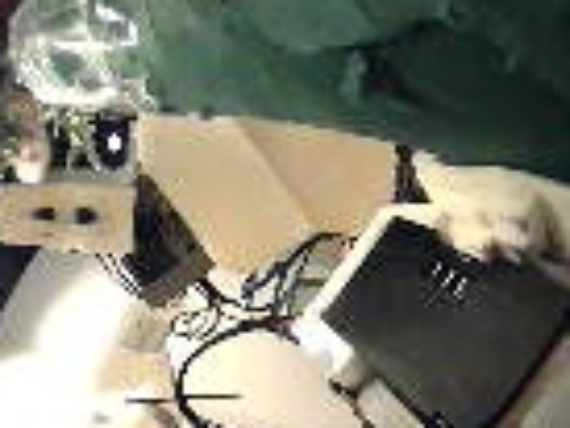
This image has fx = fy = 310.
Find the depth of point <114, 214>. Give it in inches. 4.2in.
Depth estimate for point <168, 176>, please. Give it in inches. 5.0in.
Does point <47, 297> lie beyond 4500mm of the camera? Nope.
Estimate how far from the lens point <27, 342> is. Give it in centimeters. 205.7cm.
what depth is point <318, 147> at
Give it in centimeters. 14.7cm.
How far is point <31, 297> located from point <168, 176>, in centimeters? 349.5cm.
